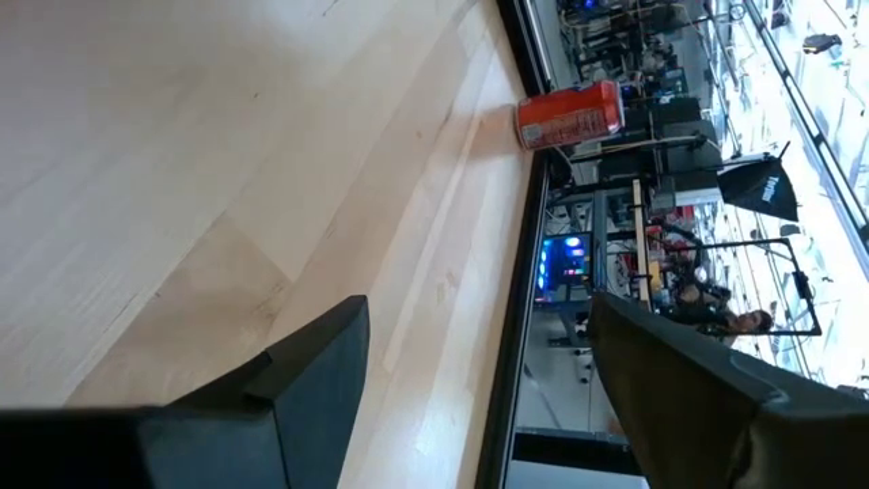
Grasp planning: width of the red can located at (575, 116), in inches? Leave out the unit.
2.5
